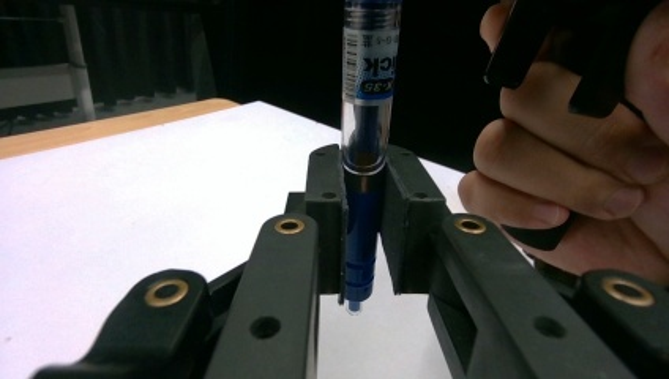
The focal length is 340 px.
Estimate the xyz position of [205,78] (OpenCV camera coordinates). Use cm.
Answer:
(-53.2, -46.3, 141.4)

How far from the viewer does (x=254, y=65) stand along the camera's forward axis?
1.411 metres

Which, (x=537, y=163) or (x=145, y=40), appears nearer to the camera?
(x=537, y=163)

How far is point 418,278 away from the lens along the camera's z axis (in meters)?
0.088

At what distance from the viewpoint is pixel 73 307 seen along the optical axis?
207 millimetres

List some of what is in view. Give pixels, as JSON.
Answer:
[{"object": "pen", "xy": [363, 158]}]

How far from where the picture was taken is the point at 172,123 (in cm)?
46.9

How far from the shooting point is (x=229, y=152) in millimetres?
423

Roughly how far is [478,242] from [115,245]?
0.892 ft

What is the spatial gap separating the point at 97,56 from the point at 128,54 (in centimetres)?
17.8

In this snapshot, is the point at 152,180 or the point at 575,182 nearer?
the point at 575,182

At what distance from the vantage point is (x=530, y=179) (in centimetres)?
12.8

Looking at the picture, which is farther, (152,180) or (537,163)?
(152,180)

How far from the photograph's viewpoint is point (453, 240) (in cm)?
7.0

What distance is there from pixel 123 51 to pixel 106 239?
7.235 feet

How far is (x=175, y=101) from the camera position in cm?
231.7

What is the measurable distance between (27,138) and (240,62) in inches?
42.02

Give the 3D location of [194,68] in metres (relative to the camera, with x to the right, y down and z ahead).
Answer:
(-0.578, -0.503, 1.414)
